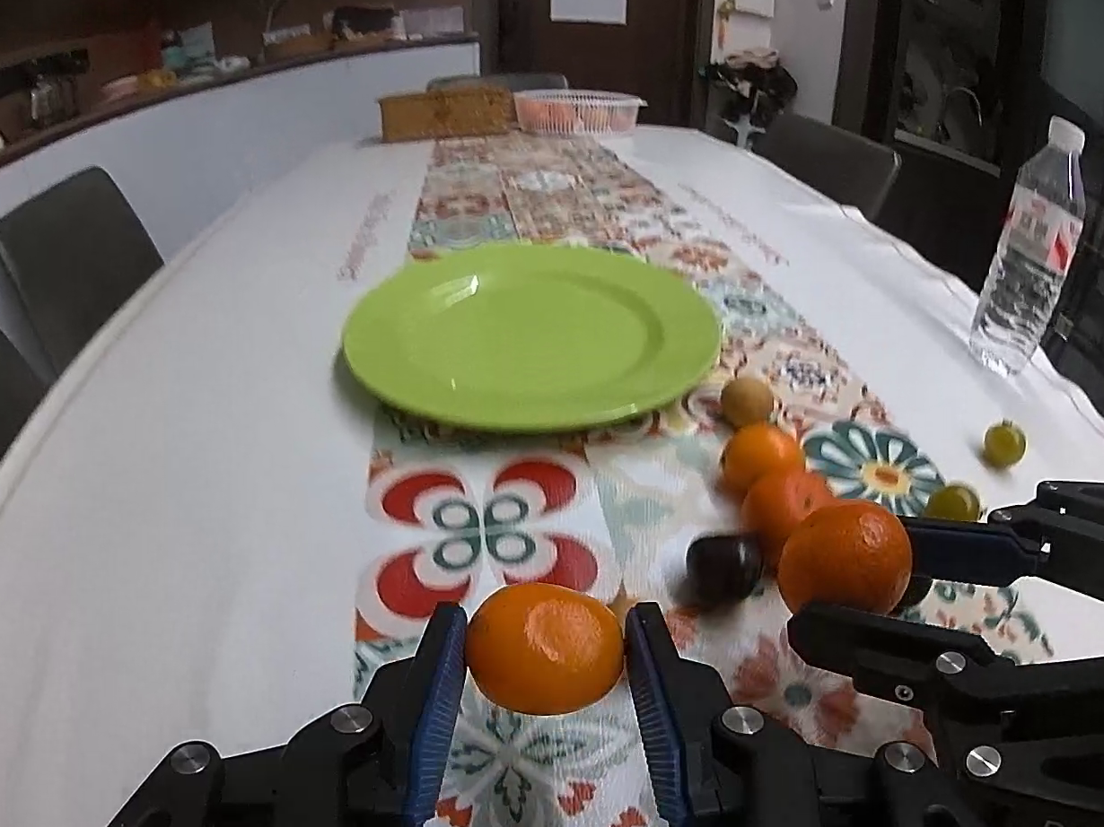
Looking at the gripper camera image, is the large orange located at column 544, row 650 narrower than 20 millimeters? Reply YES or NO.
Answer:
NO
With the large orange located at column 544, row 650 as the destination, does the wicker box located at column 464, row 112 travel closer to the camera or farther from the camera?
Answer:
closer
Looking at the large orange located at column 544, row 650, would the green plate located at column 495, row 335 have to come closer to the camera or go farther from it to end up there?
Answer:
closer
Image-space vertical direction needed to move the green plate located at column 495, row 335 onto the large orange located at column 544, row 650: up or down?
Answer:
down
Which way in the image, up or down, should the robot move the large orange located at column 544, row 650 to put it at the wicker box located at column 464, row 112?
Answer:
up
